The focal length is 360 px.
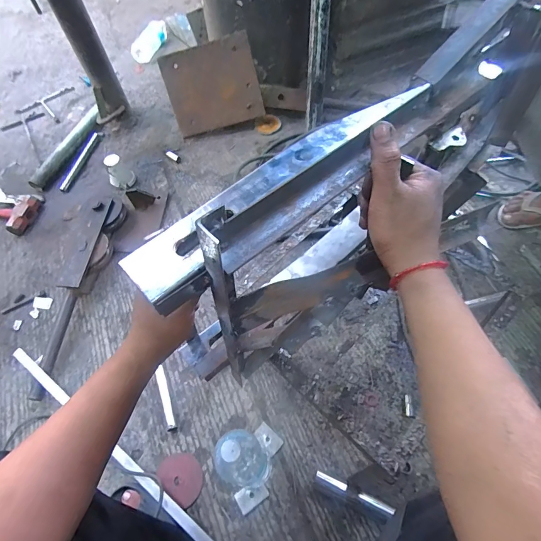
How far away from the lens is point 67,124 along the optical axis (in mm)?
1393

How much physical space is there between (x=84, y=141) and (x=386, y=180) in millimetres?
1289

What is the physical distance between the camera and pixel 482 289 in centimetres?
89.0

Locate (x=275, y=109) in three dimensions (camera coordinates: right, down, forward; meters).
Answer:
(0.017, -0.565, 1.258)

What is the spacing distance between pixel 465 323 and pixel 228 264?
7.60 inches

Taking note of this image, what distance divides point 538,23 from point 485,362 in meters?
0.34

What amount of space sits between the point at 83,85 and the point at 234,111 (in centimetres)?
75.7

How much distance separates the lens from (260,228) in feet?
0.90

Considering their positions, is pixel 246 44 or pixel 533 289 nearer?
pixel 533 289

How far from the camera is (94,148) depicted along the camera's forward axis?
1.28 m

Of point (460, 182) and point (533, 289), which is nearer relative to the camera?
point (460, 182)

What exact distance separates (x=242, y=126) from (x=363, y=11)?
549 millimetres

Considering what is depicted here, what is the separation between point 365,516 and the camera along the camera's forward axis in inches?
26.65

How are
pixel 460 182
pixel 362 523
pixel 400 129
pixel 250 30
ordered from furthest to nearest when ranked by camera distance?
pixel 250 30, pixel 362 523, pixel 460 182, pixel 400 129

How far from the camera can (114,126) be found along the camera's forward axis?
1294 mm

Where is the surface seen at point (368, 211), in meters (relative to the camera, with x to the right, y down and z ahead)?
(0.088, -0.053, 0.322)

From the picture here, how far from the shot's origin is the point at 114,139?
128.9 cm

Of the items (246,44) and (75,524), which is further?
(246,44)

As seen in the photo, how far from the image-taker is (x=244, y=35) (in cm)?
111.6

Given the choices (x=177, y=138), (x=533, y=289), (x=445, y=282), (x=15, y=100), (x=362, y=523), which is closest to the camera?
(x=445, y=282)

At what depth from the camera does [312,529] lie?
67.8 cm

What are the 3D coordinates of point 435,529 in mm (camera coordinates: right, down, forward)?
(146, 229, 318)

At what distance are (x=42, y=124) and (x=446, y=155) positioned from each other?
59.11 inches
